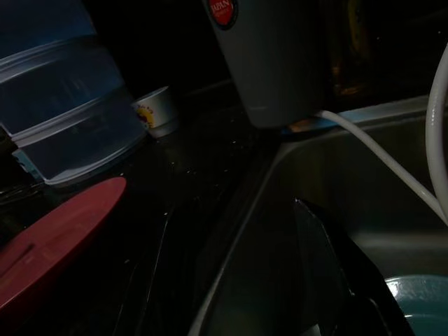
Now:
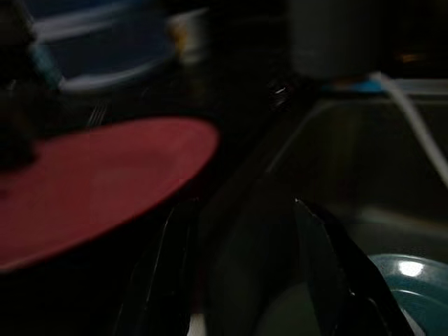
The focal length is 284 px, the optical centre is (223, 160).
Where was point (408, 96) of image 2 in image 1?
[356, 125]
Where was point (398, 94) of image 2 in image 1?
[348, 125]
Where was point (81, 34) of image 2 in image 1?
[57, 134]
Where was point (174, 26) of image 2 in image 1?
[141, 108]
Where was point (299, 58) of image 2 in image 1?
[254, 113]
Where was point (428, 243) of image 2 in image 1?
[427, 258]
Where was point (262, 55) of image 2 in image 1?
[225, 115]
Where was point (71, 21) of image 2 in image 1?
[47, 125]
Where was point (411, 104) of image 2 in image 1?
[362, 131]
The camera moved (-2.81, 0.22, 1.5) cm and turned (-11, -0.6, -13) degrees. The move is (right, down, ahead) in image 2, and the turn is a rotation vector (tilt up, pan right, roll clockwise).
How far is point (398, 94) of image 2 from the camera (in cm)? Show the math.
Same point in image 1: (348, 125)
Lens distortion: small
With the camera's turn undone = (348, 125) rotated by (11, 0.6, 13) degrees = (367, 99)
Shift in x = 367 - 398 = -31 px
Pixels from centre = 367 - 223 = 144 px
Depth = (focal length * move right - pixels from centre * move ahead) / shift = (284 * (-2.81) - 144 * 1.5) / (-31) = (-798.04 - 216) / (-31) = -1014.04 / (-31) = 32.7 cm
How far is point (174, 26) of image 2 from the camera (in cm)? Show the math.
Same point in image 1: (141, 108)
Lens distortion: small
With the camera's turn undone = (141, 108) rotated by (11, 0.6, 13) degrees = (160, 31)
Shift in x = 160 - 174 = -14 px
Pixels from centre = 160 - 223 = -63 px
Depth = (focal length * move right - pixels from centre * move ahead) / shift = (284 * (-2.81) - (-63) * 1.5) / (-14) = (-798.04 - (-94.5)) / (-14) = -703.54 / (-14) = 50.3 cm
